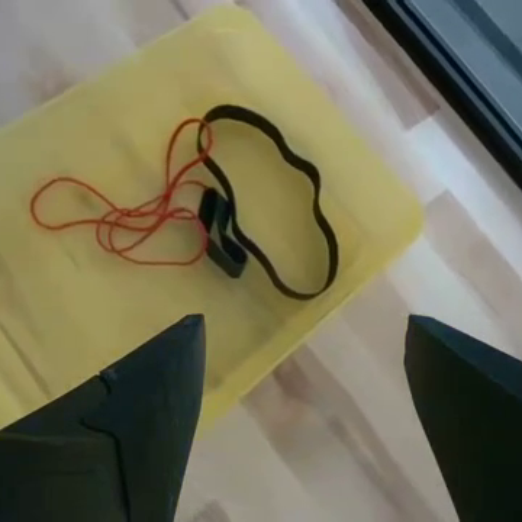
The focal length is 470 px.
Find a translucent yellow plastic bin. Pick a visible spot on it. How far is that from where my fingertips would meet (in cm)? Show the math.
Where the fingertips would meet: pixel (317, 341), depth ≈ 10.9 cm
Translucent yellow plastic bin: pixel (9, 309), depth ≈ 28.2 cm
Ahead = object depth - fingertip depth = 28.2 - 10.9 = 17.3 cm
Right of the fingertips ≈ -16.8 cm
Down from the fingertips ≈ 1.1 cm
Total distance = √(ahead² + right² + down²) = √(17.3² + (-16.8)² + 1.1²) = 24.1 cm
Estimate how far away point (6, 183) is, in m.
0.30
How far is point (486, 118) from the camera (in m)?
0.37
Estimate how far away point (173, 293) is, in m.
0.30
